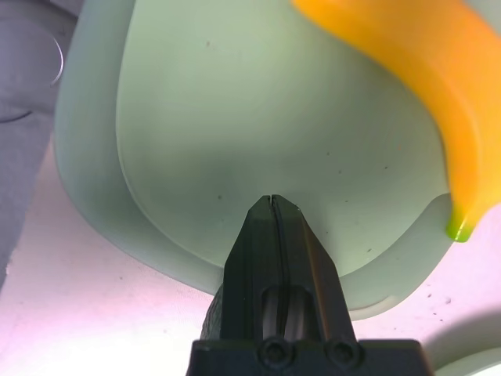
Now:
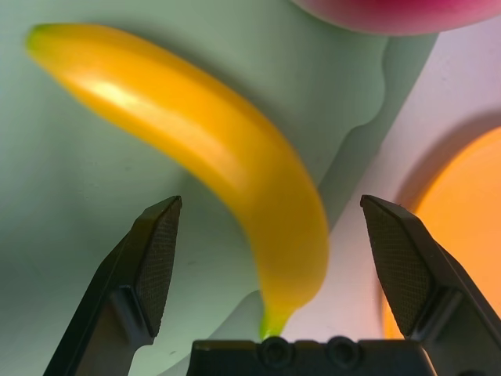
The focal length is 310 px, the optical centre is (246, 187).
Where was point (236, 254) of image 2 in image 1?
[421, 163]
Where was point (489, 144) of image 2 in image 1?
out of view
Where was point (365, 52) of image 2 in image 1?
out of view
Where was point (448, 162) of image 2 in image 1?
out of view
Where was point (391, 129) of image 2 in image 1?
out of view
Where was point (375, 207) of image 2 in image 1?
on the gripper
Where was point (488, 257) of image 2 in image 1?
out of view
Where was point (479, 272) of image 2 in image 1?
out of view
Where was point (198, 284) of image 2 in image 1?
[387, 194]
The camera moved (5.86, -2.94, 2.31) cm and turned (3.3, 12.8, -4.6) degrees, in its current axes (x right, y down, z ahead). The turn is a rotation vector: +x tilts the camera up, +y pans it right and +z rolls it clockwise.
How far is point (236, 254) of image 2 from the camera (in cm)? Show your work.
Match in image 1: (421, 163)
Lens distortion: small
Without the rotation = (421, 163) rotated by (-3.3, -12.8, 4.6) degrees = (339, 192)
Parallax in x = 339 − 236 = 103 px
Pixels from centre = 339 − 246 = 93 px
Depth = (focal length × move right − pixels from centre × move ahead) ÷ parallax = (310 × 5.86 − 93 × 2.31) ÷ 103 = (1816.6 − 214.83) ÷ 103 = 1601.77 ÷ 103 = 15.6 cm
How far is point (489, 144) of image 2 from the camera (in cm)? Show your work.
Match in image 1: out of view, so can't triangulate
Depth ≈ 17.8 cm
